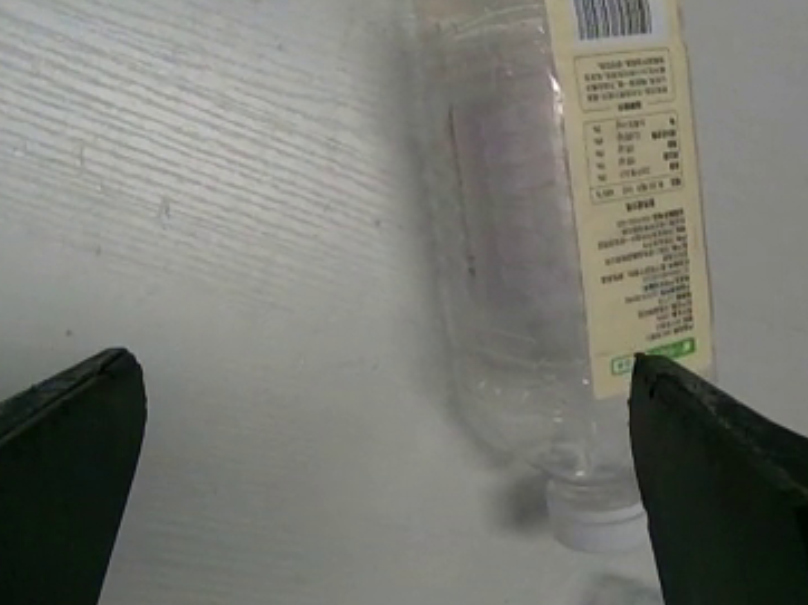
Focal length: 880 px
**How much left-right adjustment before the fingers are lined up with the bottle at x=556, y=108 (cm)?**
right by 4.9

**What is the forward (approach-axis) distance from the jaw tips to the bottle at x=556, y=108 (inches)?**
5.2

